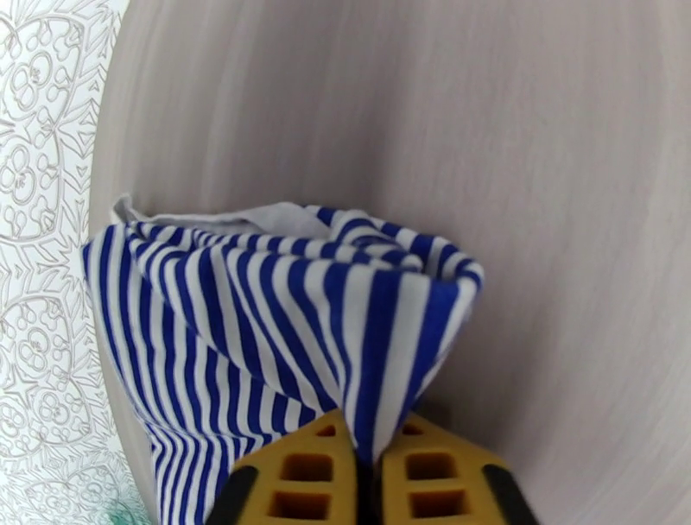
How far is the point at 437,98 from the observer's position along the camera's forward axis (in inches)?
3.19

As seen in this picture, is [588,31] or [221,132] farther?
[221,132]

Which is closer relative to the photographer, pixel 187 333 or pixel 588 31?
pixel 588 31

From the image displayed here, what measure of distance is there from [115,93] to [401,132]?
7.90 inches

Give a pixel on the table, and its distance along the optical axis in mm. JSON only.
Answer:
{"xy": [536, 173], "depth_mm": 72}

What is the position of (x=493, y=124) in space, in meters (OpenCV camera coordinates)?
(0.032, -0.030, 0.075)

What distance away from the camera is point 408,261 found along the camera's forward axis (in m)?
0.081

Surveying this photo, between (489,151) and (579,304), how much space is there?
0.133 feet

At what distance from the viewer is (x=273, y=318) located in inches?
3.30

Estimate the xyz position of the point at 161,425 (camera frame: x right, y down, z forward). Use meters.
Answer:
(-0.086, 0.074, 0.129)

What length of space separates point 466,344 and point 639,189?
0.056 meters

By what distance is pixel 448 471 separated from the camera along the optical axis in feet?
0.212

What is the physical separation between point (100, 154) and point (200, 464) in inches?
7.74

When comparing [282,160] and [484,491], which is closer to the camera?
[484,491]

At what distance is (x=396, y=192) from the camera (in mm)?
89

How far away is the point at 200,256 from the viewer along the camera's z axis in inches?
3.67

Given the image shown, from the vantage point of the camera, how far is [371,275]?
61mm

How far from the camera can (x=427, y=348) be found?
60 mm
